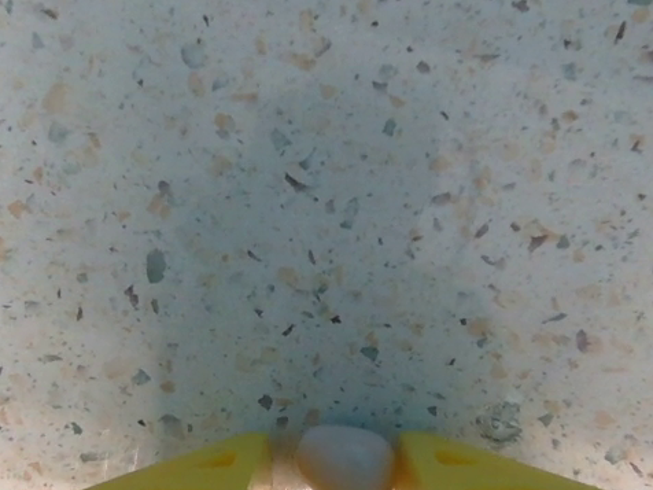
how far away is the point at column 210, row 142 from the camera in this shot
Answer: 8.4 cm
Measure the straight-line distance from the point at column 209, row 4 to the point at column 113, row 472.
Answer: 8.1 cm
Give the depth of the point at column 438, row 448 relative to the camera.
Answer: 8.1 cm
